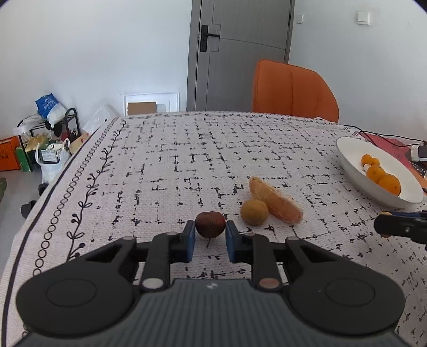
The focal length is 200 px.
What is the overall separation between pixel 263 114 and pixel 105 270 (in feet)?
1.648

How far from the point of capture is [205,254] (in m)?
0.160

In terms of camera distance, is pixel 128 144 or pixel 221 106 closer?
pixel 128 144

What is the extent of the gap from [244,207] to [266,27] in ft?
5.785

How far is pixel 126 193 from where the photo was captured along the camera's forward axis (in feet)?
0.679

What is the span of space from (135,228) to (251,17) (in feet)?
5.811

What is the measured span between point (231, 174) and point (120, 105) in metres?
1.578

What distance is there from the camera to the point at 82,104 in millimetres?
1365

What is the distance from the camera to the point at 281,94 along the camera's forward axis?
2.380ft

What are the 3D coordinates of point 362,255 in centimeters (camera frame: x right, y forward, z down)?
(16.0, 15.4, 8.2)

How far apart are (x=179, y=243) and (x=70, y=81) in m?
1.847

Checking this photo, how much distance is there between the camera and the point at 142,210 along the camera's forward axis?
7.47 inches

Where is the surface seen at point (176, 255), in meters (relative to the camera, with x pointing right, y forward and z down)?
(-0.018, 0.094, 0.039)

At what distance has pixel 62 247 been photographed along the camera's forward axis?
0.456 feet

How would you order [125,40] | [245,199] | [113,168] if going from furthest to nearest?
[125,40], [113,168], [245,199]

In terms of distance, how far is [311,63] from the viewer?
1194 millimetres

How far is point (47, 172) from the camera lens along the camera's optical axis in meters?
1.157

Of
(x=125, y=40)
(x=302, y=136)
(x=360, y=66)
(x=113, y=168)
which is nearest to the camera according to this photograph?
(x=113, y=168)

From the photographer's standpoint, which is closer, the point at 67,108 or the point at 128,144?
the point at 128,144

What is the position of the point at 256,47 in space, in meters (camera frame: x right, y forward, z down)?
(0.378, 1.388, -1.104)

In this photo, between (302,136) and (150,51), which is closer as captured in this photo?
(302,136)

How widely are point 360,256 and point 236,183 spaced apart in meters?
0.170

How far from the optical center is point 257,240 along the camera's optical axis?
96 millimetres
